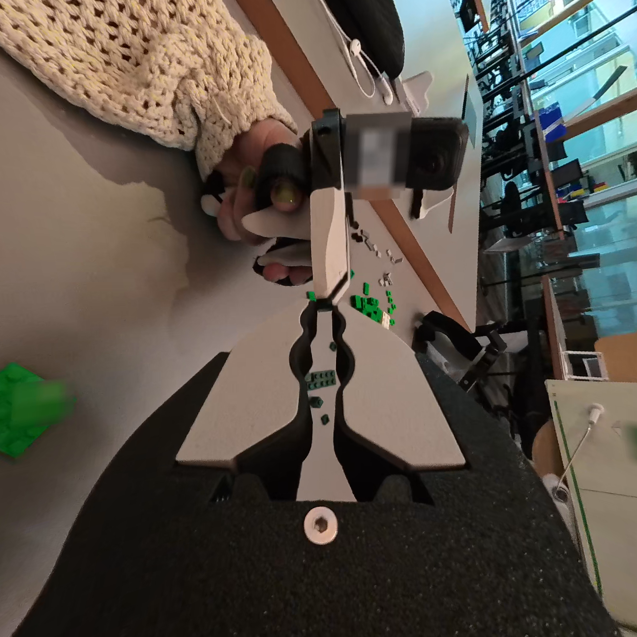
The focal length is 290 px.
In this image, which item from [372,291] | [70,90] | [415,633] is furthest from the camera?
[372,291]

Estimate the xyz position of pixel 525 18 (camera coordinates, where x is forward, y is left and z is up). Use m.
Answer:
(4.776, -3.386, 4.872)

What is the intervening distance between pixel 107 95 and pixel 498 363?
376.4 centimetres

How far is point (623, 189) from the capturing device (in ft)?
13.787

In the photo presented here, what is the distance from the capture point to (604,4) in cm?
419.0

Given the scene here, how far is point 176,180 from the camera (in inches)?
8.70

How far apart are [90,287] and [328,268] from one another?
0.466 ft

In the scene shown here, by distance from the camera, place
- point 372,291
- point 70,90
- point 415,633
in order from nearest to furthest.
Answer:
1. point 415,633
2. point 70,90
3. point 372,291

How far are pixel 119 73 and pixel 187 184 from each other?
6.7 cm

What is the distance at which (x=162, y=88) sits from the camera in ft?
0.597

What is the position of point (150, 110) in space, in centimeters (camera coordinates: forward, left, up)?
(18.5, 10.4, 12.8)

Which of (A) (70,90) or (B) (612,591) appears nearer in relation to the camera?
(A) (70,90)

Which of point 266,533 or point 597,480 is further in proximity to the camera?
point 597,480

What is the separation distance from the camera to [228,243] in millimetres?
243

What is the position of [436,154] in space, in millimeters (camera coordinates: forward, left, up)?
(201, -82, 113)

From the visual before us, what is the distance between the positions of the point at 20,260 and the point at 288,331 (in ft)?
0.506

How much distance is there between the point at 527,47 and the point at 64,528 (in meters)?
7.556

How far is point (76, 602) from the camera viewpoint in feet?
0.142

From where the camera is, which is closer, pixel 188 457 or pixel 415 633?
pixel 415 633

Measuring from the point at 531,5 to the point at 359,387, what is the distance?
763.8cm

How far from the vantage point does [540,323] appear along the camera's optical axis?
170.6 cm

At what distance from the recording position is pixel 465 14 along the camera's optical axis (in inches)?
75.62

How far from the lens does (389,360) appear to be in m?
0.091
